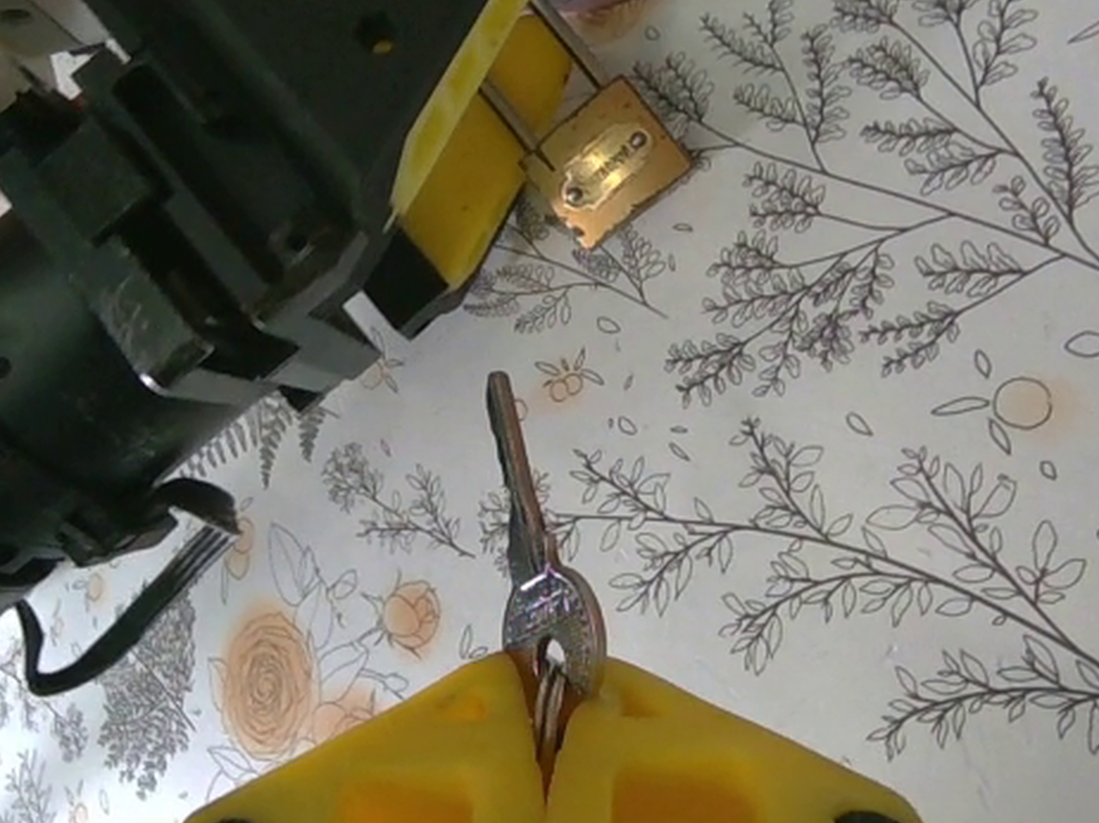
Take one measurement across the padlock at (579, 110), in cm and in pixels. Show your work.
Actual size ≈ 2.9 cm
Edge pixels: (521, 159), (622, 76)
Size in the image = √((622 − 521)² + (159 − 76)²) = 131 px
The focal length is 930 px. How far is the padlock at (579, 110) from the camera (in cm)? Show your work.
Depth = focal length × actual size ÷ size in the image = 930 × 2.9 ÷ 131 = 20.6 cm
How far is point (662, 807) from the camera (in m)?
0.07
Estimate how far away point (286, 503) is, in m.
0.27
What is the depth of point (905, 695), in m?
0.16
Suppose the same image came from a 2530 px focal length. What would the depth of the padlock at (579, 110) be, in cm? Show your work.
Depth = focal length × actual size ÷ size in the image = 2530 × 2.9 ÷ 131 = 56.0 cm
